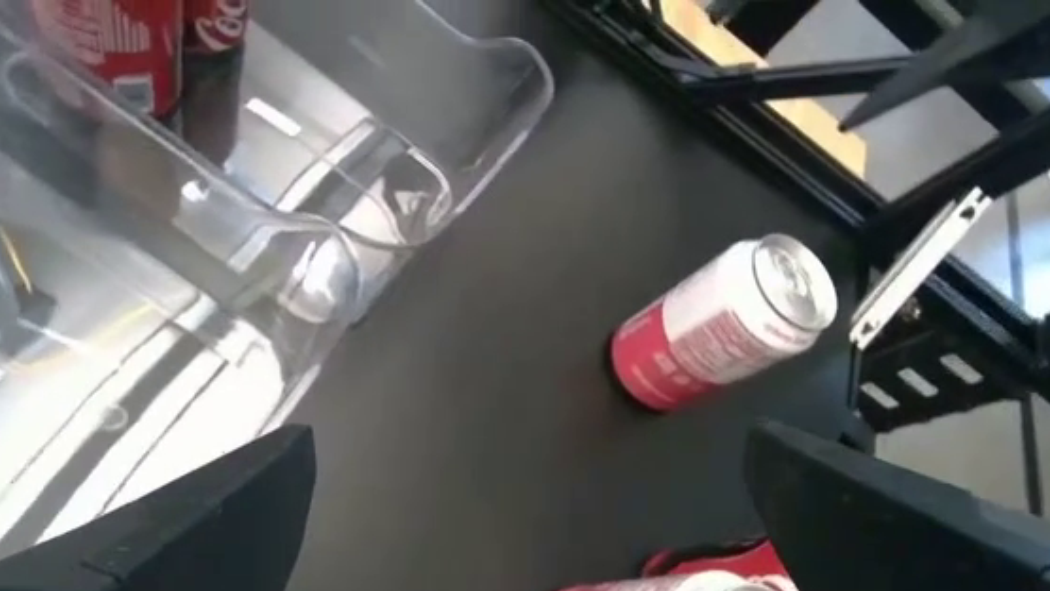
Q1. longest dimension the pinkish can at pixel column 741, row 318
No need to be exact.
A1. 0.13 m end to end.

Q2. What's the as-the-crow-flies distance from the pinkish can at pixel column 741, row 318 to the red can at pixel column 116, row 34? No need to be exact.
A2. Roughly 0.32 m in a straight line.

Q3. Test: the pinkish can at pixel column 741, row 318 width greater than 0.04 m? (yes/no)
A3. yes

